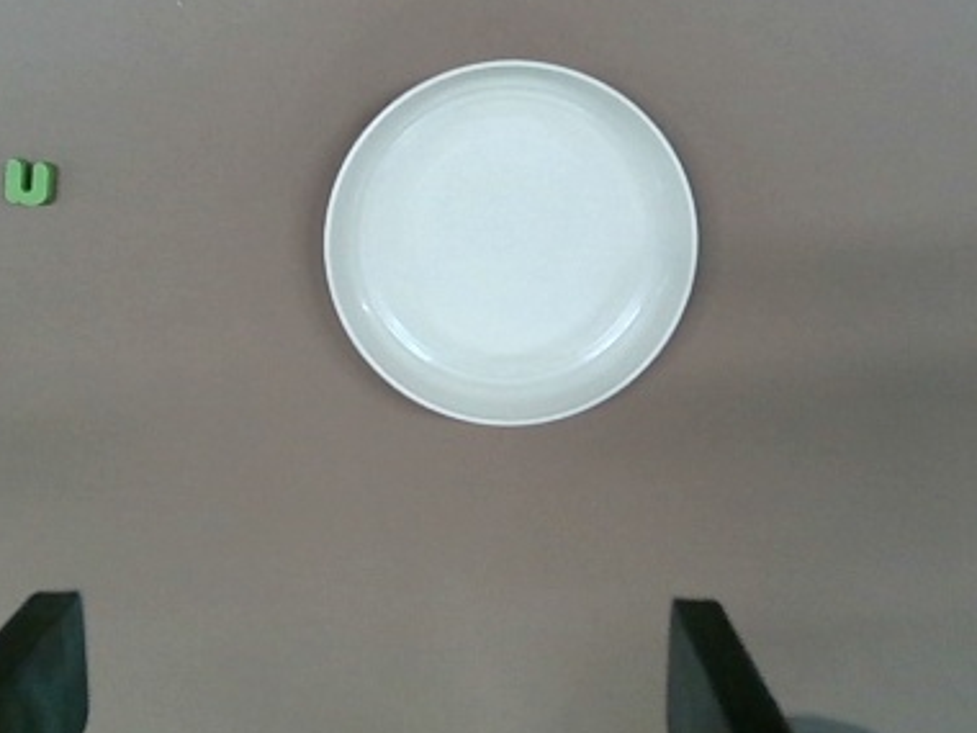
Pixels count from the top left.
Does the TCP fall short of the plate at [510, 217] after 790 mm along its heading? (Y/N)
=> N
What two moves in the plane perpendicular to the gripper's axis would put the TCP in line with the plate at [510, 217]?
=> 4.7 cm right, 3.8 cm up
